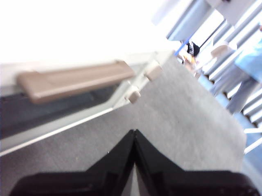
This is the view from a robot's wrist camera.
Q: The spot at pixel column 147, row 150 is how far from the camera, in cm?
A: 9.7
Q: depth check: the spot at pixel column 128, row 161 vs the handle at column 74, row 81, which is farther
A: handle at column 74, row 81
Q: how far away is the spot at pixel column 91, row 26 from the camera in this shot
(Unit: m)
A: 0.240
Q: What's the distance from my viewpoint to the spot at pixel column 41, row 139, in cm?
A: 29.7
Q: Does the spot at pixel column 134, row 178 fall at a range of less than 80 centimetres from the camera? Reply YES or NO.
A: YES
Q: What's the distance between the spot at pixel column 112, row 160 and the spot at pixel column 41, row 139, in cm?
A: 25.4
